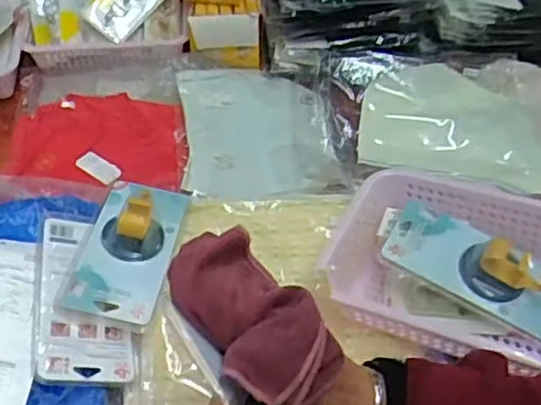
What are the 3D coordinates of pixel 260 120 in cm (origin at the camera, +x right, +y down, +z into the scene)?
(-1.7, -13.7, 111.4)

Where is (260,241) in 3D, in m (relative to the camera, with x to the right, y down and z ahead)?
(-0.013, 0.049, 0.852)

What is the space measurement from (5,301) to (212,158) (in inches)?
16.20

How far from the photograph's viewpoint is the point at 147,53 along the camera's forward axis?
1.169 meters

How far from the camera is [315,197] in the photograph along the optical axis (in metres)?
0.912

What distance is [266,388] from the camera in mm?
429

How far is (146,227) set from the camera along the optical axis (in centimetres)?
78.1

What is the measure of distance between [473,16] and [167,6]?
20.38 inches

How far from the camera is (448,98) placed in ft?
3.523

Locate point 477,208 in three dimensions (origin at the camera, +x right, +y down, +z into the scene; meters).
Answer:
(0.243, 0.006, 0.795)

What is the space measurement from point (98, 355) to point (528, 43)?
838mm

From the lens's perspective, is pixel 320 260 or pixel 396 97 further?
pixel 396 97

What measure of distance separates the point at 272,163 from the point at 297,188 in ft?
0.433

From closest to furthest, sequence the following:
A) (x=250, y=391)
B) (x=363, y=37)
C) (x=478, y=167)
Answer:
1. (x=250, y=391)
2. (x=478, y=167)
3. (x=363, y=37)

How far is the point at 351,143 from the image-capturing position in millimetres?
1052

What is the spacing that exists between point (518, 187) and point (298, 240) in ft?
1.159

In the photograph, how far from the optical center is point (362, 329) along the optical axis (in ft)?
2.466

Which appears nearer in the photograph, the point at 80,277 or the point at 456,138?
the point at 80,277

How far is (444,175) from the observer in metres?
0.988

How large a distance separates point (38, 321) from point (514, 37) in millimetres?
846

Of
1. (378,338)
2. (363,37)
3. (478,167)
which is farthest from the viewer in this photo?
(363,37)

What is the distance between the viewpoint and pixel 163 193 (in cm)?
88.1
